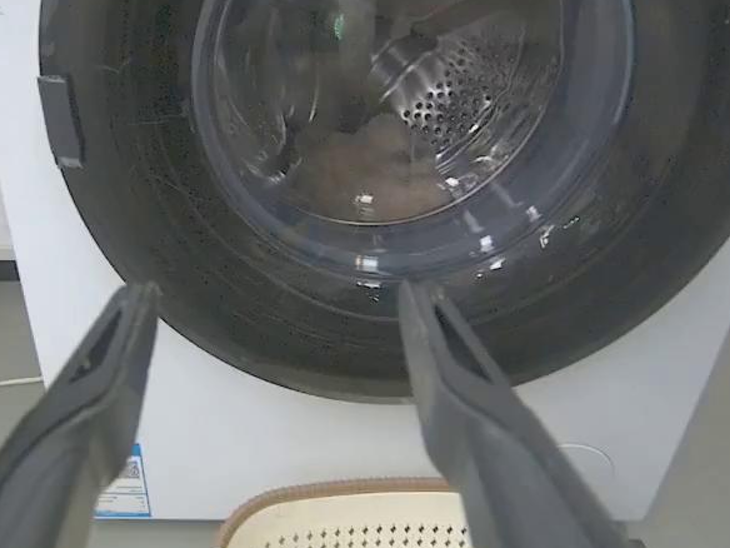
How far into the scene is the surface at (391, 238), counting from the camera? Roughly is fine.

The surface at (391, 238) sits about 54 cm away.

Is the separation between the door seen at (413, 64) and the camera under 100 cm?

Yes

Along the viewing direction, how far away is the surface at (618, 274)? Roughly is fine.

Its depth is about 48 cm.

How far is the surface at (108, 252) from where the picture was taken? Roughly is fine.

Roughly 44 cm.

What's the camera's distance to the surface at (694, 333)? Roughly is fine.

Looks like 57 cm.

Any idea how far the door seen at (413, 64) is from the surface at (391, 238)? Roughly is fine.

Looks like 15 cm.

